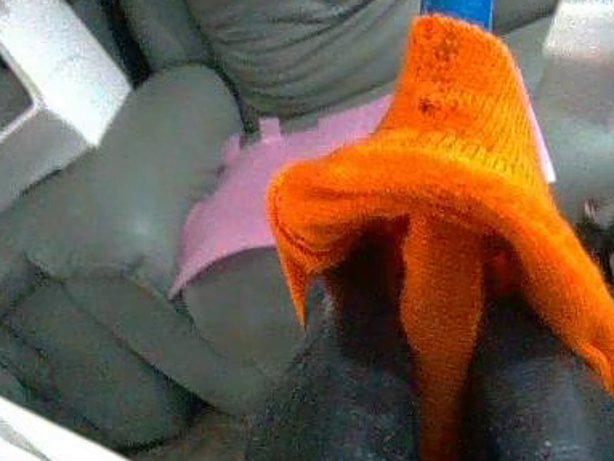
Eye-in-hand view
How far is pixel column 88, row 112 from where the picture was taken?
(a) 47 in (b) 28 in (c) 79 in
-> a
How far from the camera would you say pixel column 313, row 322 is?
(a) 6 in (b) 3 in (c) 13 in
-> b
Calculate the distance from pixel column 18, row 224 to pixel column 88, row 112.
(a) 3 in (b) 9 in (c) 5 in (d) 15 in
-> b
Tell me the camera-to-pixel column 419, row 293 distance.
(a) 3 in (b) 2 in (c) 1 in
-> a
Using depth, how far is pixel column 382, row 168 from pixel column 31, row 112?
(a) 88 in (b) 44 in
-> b
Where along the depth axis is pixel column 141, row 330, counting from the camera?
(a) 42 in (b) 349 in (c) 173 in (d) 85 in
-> a
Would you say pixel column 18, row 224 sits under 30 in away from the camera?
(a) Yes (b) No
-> b
